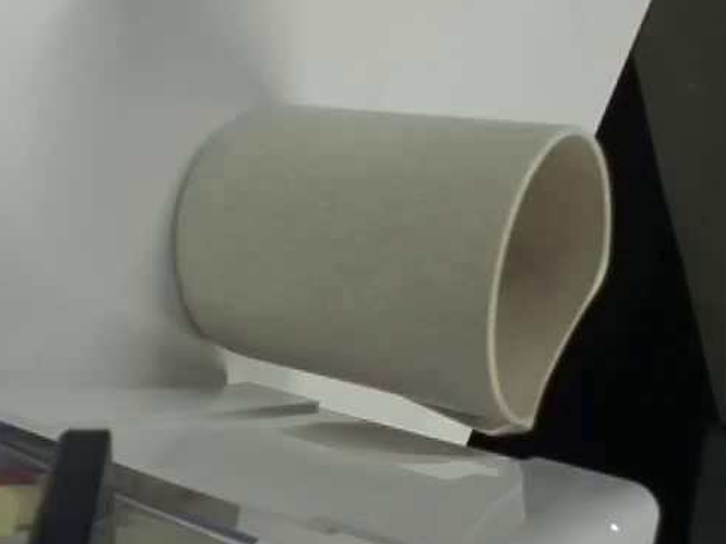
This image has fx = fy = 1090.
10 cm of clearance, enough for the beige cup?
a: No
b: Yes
b

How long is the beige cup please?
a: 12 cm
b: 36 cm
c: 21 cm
a

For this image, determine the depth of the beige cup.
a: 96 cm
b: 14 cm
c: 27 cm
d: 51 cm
c

